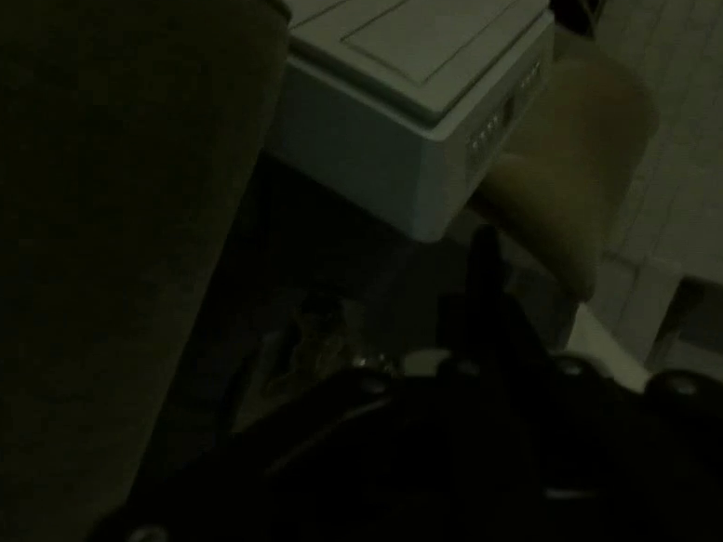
(1) Find a brown fabric sofa and give the pixel.
Solution: column 12, row 206
(2) Does this frame include the white plastic box-shaped machine? Write 1 for yes and 0 for no.
Solution: 1
